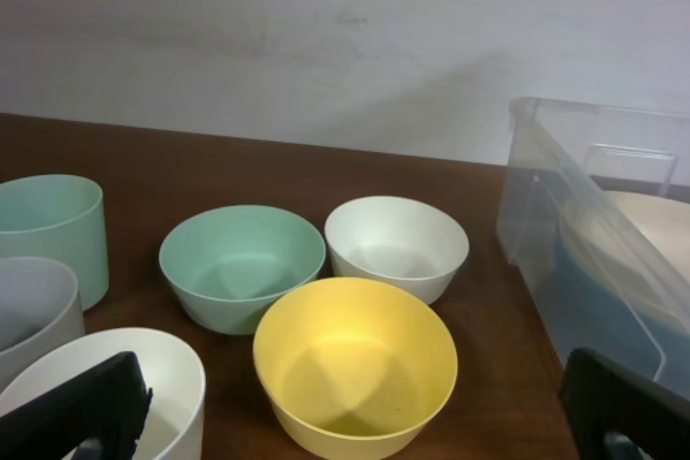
Of the mint cup at <32, 217> and the white cup at <3, 303>, the object with the larger distance to the gripper's fingertips is the mint cup.
For the yellow bowl at <353, 343> to get to the white cup at <3, 303>, it must be dragged across the image to the left.
the on-screen vertical direction for getting the mint cup at <32, 217> to the yellow bowl at <353, 343> is down
